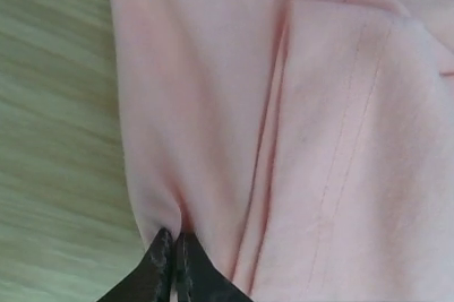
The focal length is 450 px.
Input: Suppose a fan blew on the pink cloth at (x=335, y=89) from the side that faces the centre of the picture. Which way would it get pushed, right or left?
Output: right
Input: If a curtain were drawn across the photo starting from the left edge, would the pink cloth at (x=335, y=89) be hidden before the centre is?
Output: no
